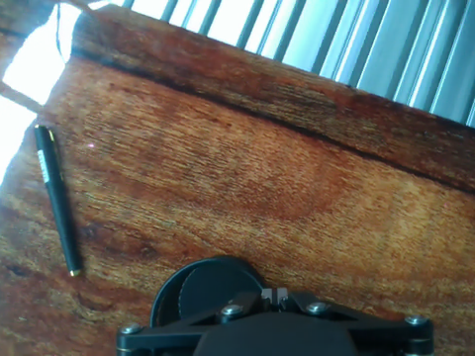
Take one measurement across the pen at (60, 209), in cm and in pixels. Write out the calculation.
Real span: about 14.1 cm
Endpoints: (41, 125), (75, 275)
Span in pixels = sqrt((75 - 41)^2 + (275 - 125)^2) = 154 px
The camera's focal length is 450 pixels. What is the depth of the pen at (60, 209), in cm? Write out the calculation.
Distance from the camera = focal length * real span / span in pixels = 450 * 14.1 / 154 = 41.2 cm
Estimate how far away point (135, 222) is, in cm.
41.9
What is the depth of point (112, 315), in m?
0.407
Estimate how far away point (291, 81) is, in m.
0.447
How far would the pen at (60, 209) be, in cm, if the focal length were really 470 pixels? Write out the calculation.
Distance from the camera = focal length * real span / span in pixels = 470 * 14.1 / 154 = 43.0 cm
